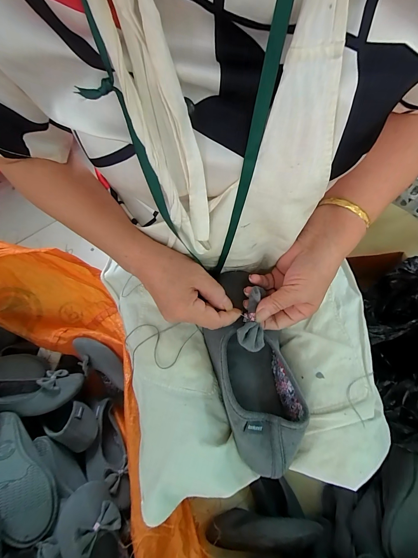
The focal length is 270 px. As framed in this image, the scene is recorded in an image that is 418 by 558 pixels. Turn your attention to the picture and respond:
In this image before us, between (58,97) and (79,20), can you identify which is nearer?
(79,20)

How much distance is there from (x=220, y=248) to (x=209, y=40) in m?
0.179

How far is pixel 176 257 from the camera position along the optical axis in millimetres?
298

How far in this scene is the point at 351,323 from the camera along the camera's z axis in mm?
362

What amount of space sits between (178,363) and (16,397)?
20.62 inches

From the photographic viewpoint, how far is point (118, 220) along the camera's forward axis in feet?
0.993

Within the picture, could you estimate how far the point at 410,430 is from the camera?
20.16 inches

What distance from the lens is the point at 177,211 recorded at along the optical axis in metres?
0.227

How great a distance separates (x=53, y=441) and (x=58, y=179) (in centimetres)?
57.1

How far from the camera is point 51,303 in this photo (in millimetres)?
750

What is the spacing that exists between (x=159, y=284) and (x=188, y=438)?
0.177m

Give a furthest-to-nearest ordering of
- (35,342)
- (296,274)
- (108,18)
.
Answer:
1. (35,342)
2. (296,274)
3. (108,18)

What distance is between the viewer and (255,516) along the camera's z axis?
0.576 metres

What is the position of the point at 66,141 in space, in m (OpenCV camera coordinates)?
(-0.162, -0.156, 0.306)

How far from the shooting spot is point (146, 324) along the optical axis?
14.59 inches

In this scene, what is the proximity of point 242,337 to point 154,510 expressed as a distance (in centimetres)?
23.2

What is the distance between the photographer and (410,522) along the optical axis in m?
0.510

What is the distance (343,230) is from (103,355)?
60.0 centimetres

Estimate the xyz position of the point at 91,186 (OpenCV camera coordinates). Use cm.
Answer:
(-13.5, -10.5, 30.7)

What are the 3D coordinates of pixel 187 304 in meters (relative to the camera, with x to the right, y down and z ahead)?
(-0.023, 0.028, 0.288)

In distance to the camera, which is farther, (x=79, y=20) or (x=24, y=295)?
(x=24, y=295)

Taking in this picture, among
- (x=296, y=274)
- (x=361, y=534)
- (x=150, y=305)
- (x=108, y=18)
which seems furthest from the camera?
(x=361, y=534)

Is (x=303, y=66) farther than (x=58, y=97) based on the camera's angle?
No
